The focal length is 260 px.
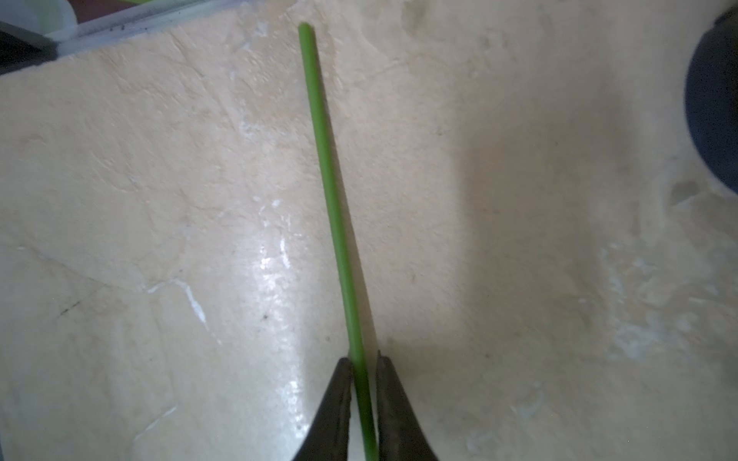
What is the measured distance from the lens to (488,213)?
9.7 cm

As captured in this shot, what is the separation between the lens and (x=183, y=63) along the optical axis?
0.103 metres

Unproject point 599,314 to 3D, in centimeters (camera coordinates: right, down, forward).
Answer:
(8.5, 3.0, 9.5)

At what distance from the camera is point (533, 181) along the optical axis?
9.7 centimetres

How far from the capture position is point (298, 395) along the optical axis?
9.9cm

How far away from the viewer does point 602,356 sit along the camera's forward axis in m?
0.095

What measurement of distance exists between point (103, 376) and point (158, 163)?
0.083 meters

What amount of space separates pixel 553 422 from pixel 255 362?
0.114 metres

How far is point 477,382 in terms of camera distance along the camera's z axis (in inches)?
3.79

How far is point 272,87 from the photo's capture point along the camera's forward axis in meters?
0.101

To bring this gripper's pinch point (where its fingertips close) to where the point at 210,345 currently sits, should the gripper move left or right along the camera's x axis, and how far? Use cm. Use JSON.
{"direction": "left", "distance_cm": 6.1}

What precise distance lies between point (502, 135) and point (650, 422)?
0.111 meters

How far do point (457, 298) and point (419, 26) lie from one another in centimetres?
9.8

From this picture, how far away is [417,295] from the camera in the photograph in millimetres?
98

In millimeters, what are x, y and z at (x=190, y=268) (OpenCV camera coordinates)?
(-69, 15, 102)

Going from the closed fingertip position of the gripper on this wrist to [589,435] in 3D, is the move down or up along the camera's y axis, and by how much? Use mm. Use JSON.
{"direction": "down", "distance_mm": 21}

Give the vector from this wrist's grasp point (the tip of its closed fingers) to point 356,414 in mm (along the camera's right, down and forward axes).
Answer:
(-4, 16, 3)

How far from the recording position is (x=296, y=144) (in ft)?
0.330

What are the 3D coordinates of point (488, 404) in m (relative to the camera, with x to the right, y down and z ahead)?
(0.045, 0.062, 0.096)

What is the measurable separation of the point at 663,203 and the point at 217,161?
0.551 ft

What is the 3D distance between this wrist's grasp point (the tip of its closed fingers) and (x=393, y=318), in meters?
0.021

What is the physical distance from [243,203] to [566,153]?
0.124m
